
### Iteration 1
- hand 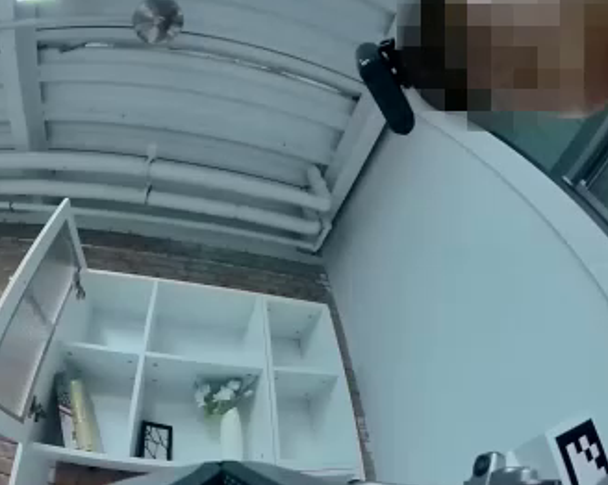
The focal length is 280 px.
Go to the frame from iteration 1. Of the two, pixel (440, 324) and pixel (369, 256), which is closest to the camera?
In the depth comparison of pixel (440, 324) and pixel (369, 256), the closer one is pixel (440, 324).


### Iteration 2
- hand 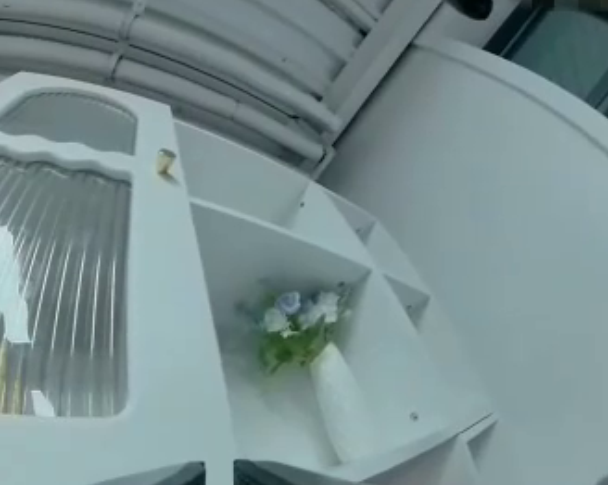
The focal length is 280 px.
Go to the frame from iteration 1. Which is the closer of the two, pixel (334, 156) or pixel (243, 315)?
Looking at pixel (334, 156) and pixel (243, 315), the camera sits closer to pixel (243, 315).

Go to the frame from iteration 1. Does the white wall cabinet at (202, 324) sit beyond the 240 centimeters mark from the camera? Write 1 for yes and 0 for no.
0

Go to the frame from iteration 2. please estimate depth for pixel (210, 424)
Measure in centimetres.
Measured from the camera, pixel (210, 424) is 11.6 centimeters away.

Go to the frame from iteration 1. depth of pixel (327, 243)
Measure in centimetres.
The depth at pixel (327, 243) is 200.5 centimeters.

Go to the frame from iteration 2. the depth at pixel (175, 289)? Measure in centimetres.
From the lens, pixel (175, 289) is about 16.5 centimeters away.

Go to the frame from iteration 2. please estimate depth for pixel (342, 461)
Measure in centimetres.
Pixel (342, 461) sits 36.0 centimeters from the camera.

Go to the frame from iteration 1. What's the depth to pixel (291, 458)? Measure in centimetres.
By my estimate, pixel (291, 458) is 80.7 centimeters from the camera.

